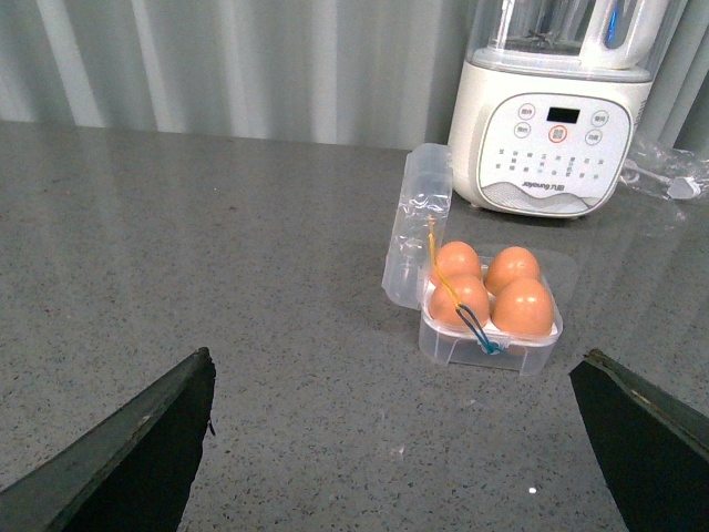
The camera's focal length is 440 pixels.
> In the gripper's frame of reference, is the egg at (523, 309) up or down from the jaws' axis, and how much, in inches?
4.2 down
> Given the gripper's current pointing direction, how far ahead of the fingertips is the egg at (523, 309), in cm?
17.4
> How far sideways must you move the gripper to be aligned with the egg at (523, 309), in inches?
4.3 to the right
